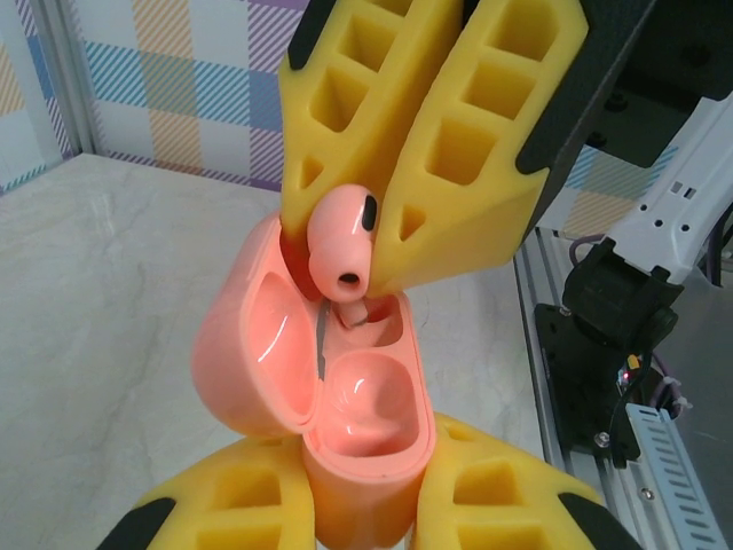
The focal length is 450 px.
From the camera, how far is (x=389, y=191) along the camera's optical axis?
0.081 metres

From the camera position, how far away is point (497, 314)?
1.773 feet

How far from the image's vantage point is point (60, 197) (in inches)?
24.58

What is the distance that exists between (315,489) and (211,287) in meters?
0.478

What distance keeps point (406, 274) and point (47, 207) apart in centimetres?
67.6

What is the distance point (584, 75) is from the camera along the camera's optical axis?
0.235 feet

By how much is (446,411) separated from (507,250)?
354 millimetres

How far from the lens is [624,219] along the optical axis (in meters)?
0.381

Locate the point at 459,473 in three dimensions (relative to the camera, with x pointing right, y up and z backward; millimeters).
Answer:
(15, -29, -66)

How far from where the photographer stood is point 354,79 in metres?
0.085

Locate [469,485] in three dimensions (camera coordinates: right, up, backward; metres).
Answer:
(0.016, -0.031, -0.067)

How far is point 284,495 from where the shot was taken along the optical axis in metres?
0.062

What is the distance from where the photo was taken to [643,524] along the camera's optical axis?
1.155 ft

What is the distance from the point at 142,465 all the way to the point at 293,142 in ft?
1.120

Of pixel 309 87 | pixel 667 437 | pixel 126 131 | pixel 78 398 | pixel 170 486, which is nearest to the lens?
pixel 170 486

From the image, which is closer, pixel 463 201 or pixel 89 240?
pixel 463 201

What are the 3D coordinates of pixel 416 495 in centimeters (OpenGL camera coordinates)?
(0.8, -3.3, -6.7)

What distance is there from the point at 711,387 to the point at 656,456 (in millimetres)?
152

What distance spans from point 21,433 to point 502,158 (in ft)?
1.385

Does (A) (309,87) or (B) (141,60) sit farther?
(B) (141,60)

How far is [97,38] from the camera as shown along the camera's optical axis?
0.685 metres

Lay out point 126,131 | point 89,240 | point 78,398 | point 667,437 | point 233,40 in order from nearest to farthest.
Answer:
point 78,398 → point 667,437 → point 89,240 → point 233,40 → point 126,131

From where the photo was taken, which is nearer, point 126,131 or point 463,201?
point 463,201
